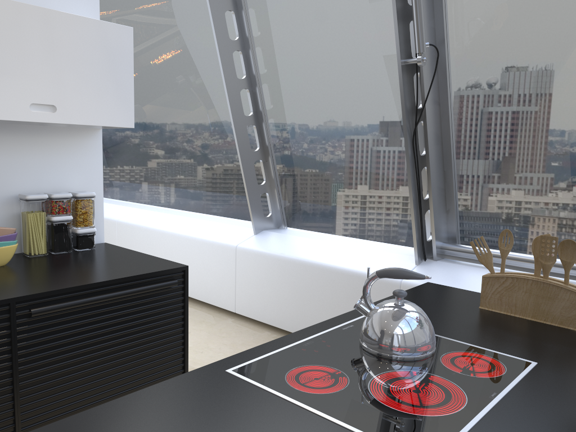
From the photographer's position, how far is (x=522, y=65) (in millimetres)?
2716

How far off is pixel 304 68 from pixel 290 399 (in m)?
2.98

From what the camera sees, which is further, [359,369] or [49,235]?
[49,235]

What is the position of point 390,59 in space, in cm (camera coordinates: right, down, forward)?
(66, -101, 322)

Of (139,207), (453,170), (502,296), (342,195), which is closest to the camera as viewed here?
(502,296)

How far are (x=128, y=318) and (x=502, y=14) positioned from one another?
2.46m

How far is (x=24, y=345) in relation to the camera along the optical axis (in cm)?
189

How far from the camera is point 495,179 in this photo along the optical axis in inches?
120

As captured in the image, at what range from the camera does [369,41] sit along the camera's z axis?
3266 millimetres

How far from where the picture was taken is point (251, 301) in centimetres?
407

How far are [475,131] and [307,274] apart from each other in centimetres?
150

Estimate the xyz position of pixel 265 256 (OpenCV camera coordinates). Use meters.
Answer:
(-0.17, 0.32, 3.92)

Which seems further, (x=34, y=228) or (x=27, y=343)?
(x=34, y=228)

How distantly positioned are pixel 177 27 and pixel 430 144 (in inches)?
105

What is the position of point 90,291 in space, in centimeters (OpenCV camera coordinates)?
(-82, 31, 206)

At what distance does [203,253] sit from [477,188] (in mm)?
2406

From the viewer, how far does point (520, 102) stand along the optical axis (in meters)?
2.79

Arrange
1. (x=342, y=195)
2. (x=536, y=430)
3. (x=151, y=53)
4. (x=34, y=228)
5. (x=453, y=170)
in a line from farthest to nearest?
(x=151, y=53) > (x=342, y=195) > (x=453, y=170) > (x=34, y=228) > (x=536, y=430)

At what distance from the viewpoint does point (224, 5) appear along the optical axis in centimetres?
378

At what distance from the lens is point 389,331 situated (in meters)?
1.39

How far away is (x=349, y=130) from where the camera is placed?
3.63 meters

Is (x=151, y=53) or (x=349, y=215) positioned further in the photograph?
(x=151, y=53)

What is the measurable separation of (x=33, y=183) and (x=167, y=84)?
250 centimetres
